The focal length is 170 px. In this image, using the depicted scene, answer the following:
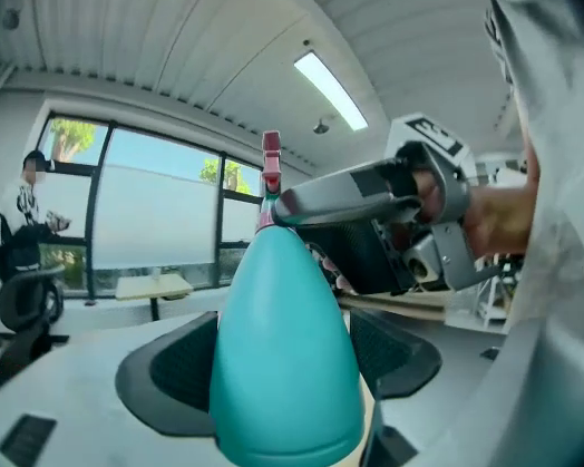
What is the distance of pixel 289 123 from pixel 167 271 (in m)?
2.76

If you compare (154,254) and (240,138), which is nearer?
(154,254)

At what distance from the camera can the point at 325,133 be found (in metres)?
2.47

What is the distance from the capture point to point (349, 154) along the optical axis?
315.4 centimetres

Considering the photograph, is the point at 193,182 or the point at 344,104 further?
the point at 193,182

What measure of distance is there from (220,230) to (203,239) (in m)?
0.29

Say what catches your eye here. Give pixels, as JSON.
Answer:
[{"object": "teal spray bottle", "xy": [283, 302]}]

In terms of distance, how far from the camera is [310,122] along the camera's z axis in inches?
86.41

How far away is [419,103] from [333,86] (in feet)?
4.42

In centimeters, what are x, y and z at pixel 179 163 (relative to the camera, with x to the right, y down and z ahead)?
(-160.9, -101.7, 202.9)

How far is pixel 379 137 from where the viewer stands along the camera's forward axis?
2441mm

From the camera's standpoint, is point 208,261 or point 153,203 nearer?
point 153,203

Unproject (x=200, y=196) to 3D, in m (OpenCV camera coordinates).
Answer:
(-1.373, -0.551, 2.279)

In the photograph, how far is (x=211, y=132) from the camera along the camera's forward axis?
201.3cm

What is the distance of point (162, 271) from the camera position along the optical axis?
6.222 ft

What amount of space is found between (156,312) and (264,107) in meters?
2.66

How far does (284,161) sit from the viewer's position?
3.08 m

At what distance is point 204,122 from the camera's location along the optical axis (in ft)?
6.04
